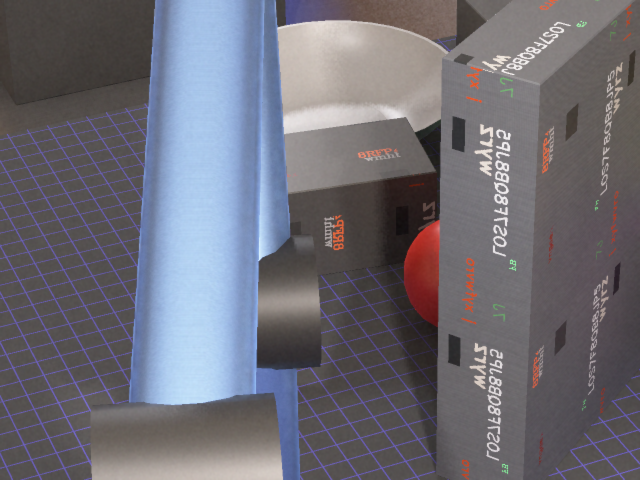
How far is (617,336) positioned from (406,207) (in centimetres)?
19.6

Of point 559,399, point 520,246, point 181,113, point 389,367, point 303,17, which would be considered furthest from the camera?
point 303,17

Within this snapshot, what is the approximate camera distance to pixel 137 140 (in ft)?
5.104

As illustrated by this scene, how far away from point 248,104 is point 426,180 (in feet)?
1.547

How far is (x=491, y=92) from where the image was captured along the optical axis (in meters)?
1.068

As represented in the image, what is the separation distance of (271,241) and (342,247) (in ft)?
1.229

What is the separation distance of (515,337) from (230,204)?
30.5cm

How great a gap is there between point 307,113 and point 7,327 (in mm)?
328

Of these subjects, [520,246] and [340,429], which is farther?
[340,429]

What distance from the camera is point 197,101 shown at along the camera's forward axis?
90.8cm

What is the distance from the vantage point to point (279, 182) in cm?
102.7

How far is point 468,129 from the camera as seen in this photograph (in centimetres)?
108.8

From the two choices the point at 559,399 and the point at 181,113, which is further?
the point at 559,399

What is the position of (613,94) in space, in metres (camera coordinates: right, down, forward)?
(0.159, -0.079, 1.137)

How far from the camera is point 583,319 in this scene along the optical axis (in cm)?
119.7

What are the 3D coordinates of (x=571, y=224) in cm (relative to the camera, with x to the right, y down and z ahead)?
(13.7, -0.8, 113.9)

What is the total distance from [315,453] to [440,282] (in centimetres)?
15.6

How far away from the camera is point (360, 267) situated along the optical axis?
1.406 m

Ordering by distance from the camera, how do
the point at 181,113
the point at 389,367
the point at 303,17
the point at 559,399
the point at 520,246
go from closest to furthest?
the point at 181,113 < the point at 520,246 < the point at 559,399 < the point at 389,367 < the point at 303,17

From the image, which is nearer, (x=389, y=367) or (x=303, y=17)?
(x=389, y=367)

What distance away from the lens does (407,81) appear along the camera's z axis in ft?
5.215

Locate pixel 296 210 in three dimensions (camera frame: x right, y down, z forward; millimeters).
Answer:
(-15, -19, 1369)

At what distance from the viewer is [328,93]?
160.0 cm
